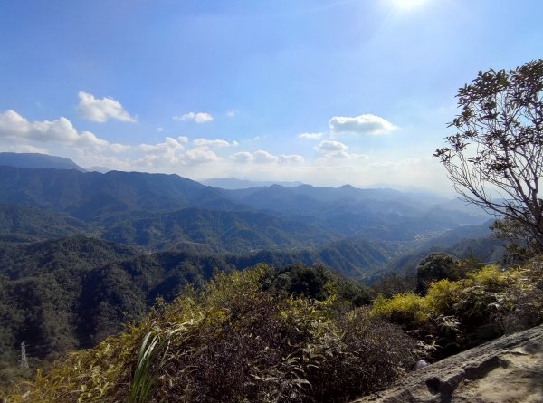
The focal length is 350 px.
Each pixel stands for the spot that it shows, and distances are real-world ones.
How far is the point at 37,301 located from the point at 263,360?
94.1 m

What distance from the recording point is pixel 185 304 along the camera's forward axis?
8.75 ft

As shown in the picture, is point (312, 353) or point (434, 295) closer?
point (312, 353)

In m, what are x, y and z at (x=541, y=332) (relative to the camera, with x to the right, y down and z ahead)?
(1.93, 0.94, 2.48)

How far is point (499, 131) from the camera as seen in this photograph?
13.0 feet

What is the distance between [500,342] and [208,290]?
2.59m

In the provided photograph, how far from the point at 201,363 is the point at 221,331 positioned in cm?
30

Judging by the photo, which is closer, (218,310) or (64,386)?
(64,386)

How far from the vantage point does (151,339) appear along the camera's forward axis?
6.64ft

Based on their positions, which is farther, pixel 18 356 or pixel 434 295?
pixel 18 356

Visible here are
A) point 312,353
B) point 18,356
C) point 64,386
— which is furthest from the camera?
point 18,356

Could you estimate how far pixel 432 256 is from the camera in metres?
19.8

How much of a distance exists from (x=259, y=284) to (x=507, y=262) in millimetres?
4261

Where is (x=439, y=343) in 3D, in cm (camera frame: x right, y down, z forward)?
(170, 144, 352)

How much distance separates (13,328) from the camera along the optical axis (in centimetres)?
7006

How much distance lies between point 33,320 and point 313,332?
8940 centimetres

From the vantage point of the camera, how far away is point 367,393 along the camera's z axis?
223cm

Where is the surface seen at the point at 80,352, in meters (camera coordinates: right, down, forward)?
(-1.25, 0.99, 2.27)

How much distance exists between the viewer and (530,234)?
420 centimetres

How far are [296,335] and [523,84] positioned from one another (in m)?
3.62

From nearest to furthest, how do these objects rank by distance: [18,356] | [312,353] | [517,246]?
[312,353], [517,246], [18,356]

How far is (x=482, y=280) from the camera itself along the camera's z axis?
13.7 feet

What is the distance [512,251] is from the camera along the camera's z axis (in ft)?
14.5
